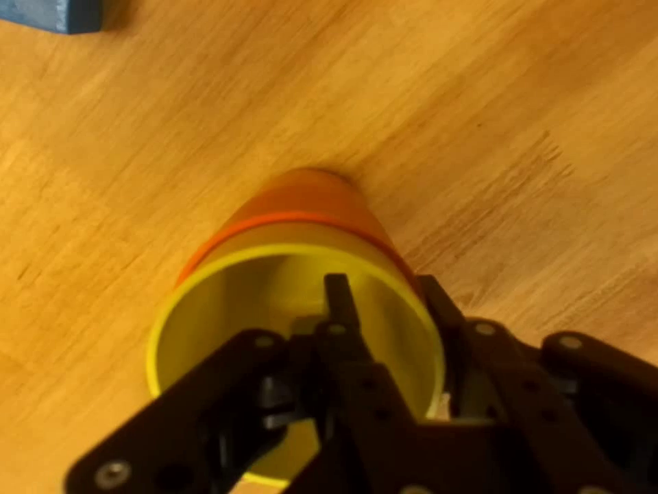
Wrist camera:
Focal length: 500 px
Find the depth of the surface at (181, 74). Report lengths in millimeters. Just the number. 199
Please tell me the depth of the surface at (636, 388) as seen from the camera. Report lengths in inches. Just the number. 4.3
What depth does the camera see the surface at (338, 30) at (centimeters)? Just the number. 19.4
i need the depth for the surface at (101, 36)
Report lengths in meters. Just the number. 0.192
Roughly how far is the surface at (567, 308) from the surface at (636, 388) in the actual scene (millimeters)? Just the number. 145
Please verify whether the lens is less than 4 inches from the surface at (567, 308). no
